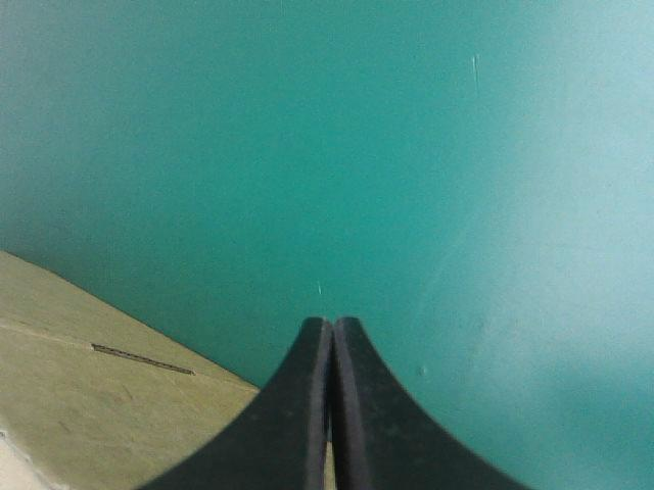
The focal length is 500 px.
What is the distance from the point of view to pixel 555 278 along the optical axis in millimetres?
230

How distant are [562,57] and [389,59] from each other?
0.101m

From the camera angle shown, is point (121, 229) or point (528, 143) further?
point (121, 229)

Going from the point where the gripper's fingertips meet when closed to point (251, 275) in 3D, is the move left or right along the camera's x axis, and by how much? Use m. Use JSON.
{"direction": "left", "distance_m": 0.050}

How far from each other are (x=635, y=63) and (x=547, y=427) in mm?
169

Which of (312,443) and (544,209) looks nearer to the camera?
(312,443)

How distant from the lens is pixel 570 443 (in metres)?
0.210

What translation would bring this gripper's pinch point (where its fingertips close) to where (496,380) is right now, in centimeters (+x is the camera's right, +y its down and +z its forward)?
(7.7, 4.1, 11.1)

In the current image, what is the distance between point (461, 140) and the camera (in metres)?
0.273

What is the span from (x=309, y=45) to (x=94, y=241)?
0.242 metres

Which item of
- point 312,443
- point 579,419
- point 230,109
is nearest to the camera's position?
point 312,443

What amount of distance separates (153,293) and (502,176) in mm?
261

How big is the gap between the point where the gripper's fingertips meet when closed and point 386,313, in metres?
0.153

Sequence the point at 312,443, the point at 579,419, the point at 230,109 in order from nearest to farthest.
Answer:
the point at 312,443
the point at 579,419
the point at 230,109

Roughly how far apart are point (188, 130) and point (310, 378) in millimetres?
351

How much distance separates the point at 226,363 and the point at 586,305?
0.692 feet

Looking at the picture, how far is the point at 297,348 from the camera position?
10.0 centimetres

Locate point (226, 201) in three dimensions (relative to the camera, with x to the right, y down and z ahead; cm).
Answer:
(-7.2, -1.4, 36.5)

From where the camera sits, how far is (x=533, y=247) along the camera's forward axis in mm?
239

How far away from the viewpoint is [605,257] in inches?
8.69

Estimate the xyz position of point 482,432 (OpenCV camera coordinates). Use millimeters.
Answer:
(71, 96, 230)

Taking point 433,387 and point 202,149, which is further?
point 202,149

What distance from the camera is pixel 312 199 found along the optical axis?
0.321 m

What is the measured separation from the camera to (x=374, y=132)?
12.12 inches

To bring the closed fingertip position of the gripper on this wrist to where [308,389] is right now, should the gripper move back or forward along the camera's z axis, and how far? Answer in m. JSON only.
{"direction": "back", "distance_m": 0.036}

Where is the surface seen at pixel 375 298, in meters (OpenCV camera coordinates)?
(0.027, 0.043, 0.278)

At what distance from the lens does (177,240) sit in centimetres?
38.1
